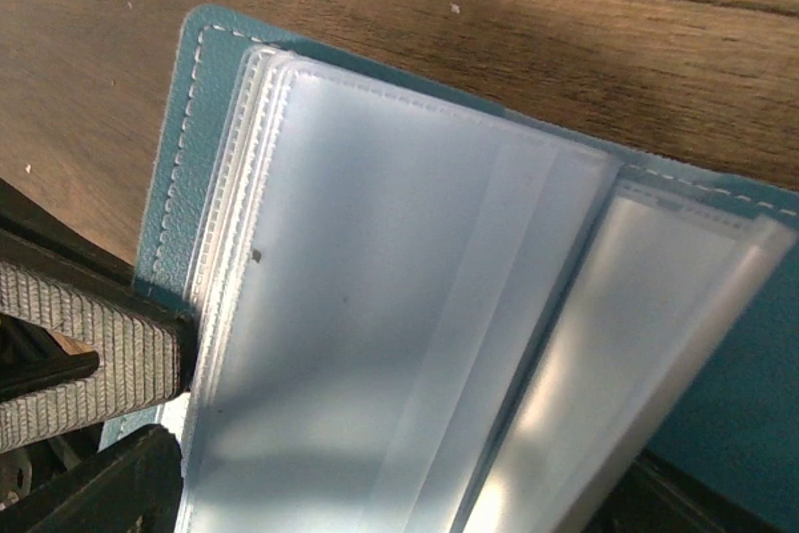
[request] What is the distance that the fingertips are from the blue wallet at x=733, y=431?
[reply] Roughly 6.3 cm.
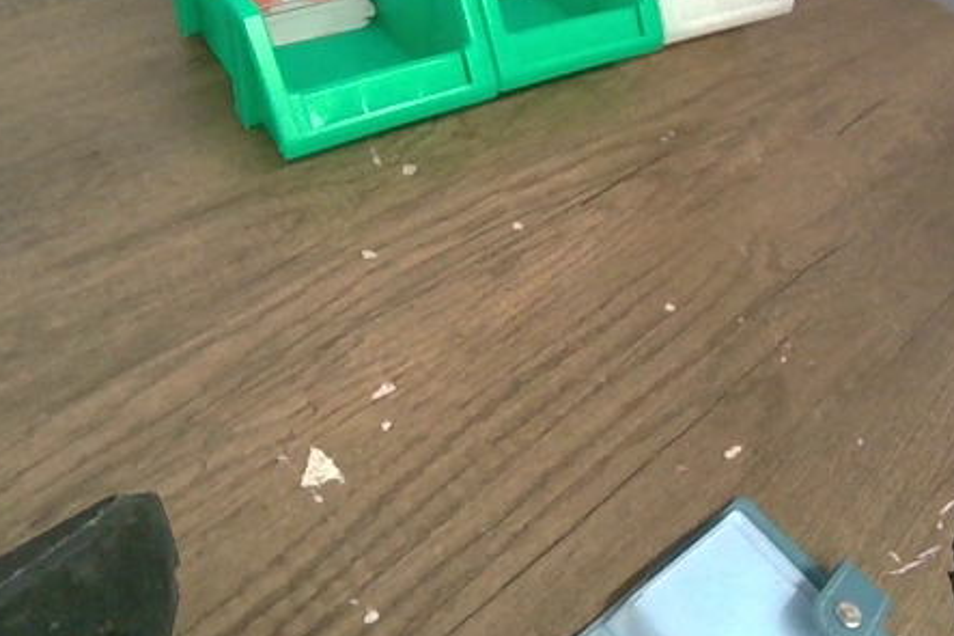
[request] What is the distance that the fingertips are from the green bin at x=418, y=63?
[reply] Roughly 36.2 cm.
